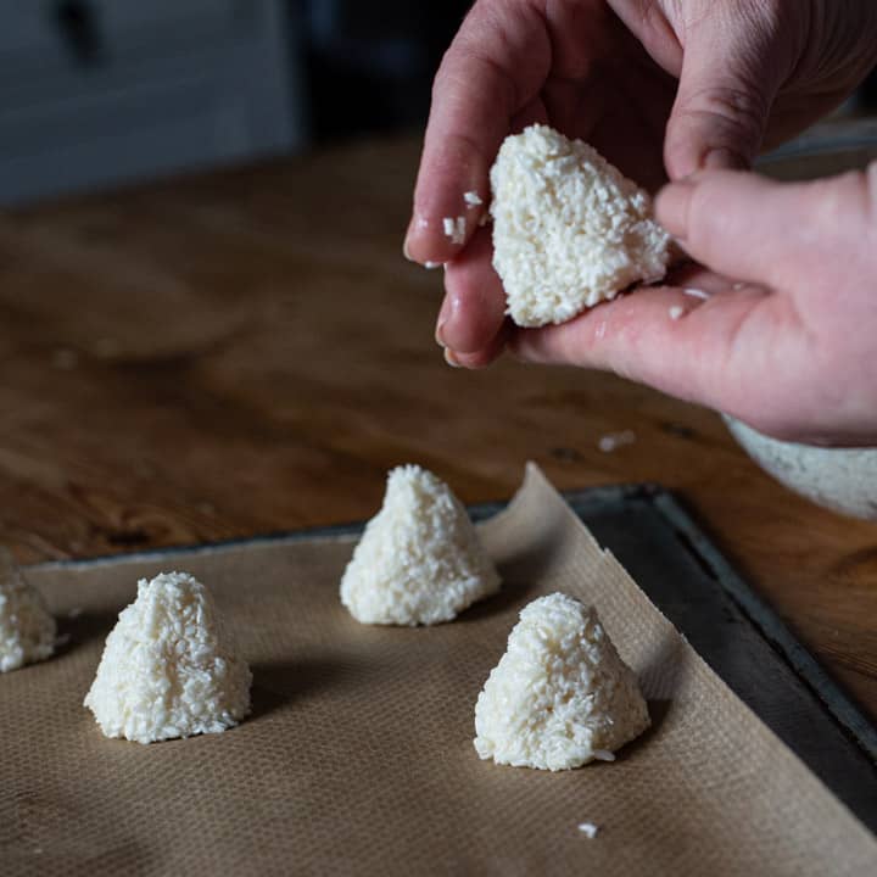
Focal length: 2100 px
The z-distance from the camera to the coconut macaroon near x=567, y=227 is 50 cm.
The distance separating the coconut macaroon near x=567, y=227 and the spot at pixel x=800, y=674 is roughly 12 cm.
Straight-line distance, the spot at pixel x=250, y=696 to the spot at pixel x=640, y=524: 13 cm.
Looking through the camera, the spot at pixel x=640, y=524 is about 57 cm away.
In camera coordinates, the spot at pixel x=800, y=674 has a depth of 49 cm.
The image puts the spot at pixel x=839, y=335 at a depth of 43 cm.
